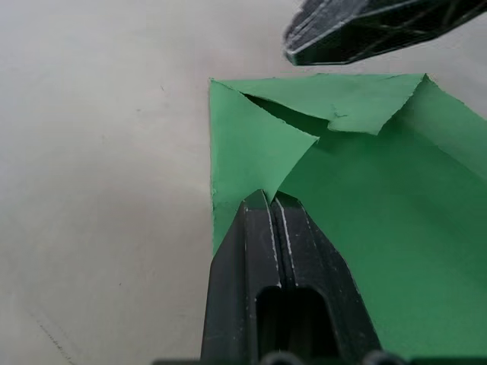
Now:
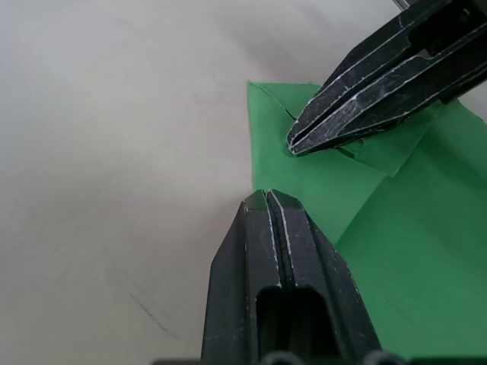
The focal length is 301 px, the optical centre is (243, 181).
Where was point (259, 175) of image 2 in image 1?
[225, 167]
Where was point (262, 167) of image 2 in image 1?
[229, 160]
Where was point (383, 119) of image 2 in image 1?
moved
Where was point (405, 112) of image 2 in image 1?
moved
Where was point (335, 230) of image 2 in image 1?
hidden
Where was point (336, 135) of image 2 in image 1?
moved
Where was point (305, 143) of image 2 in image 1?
moved
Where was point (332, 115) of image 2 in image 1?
moved
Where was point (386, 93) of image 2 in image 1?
moved
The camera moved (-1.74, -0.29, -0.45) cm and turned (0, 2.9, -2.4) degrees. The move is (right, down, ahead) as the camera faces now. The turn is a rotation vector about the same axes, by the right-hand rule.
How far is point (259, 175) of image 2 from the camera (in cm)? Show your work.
Same point in image 1: (225, 167)
Lens distortion: small
With the camera's turn undone = (225, 167) rotated by (0, -2.9, 2.4) degrees = (210, 166)
Disparity in x = 210 - 259 = -49 px
Pixels from centre = 210 - 243 = -33 px
Depth = (focal length × move right - pixels from centre × move ahead) / disparity = (301 × (-1.74) - (-33) × (-0.45)) / (-49) = (-523.74 - 14.85) / (-49) = -538.59 / (-49) = 11.0 cm
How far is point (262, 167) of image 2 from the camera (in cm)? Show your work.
Same point in image 1: (229, 160)
Lens distortion: small
With the camera's turn undone = (229, 160) rotated by (0, -2.9, 2.4) degrees = (215, 159)
Disparity in x = 215 - 262 = -47 px
Pixels from centre = 215 - 243 = -28 px
Depth = (focal length × move right - pixels from centre × move ahead) / disparity = (301 × (-1.74) - (-28) × (-0.45)) / (-47) = (-523.74 - 12.6) / (-47) = -536.34 / (-47) = 11.4 cm
